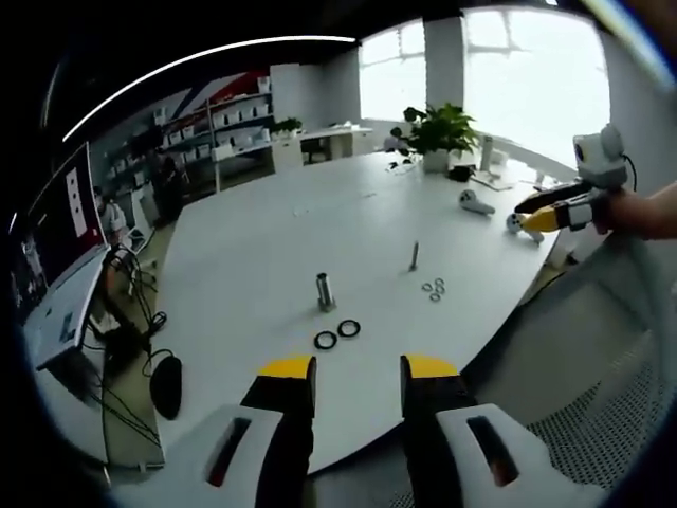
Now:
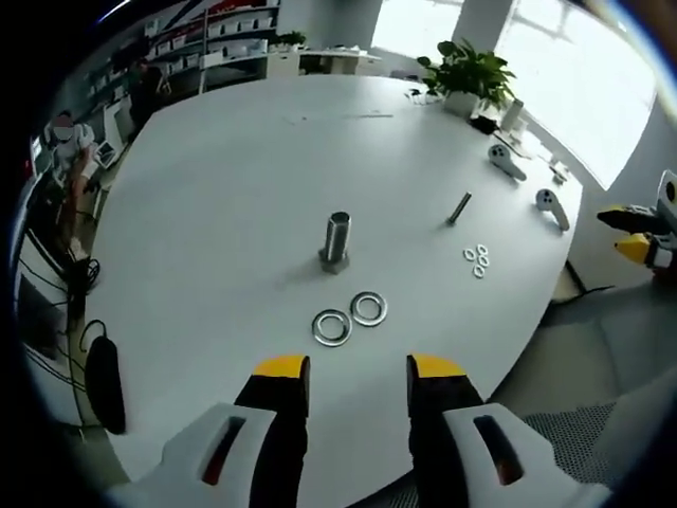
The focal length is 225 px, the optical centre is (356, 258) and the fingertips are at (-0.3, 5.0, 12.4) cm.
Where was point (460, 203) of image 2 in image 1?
[414, 253]
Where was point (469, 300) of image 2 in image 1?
[426, 317]
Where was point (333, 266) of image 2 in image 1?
[326, 307]
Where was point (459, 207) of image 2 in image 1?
[414, 256]
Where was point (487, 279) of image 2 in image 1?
[443, 301]
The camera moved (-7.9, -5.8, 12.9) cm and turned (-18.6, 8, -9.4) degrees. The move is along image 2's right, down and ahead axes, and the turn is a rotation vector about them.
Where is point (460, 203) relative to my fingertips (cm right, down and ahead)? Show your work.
In image 1: (414, 253)
Lens distortion: too large to triangulate
Depth ≈ 27.6 cm
Right of the camera ≈ 14.2 cm
Down from the camera ≈ -7.4 cm
Offset = (right, down, depth) - fingertips = (14.2, -7.4, 27.6) - (-0.3, 5.0, 12.4) = (14.5, -12.4, 15.2) cm
Between the fingers? no
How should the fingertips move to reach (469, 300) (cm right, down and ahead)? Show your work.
In image 1: (426, 317)
Lens distortion: too large to triangulate
Depth ≈ 24.0 cm
Right of the camera ≈ 13.4 cm
Down from the camera ≈ 5.0 cm
Offset = (right, down, depth) - fingertips = (13.4, 5.0, 24.0) - (-0.3, 5.0, 12.4) = (13.7, 0.0, 11.6) cm
Between the fingers? no
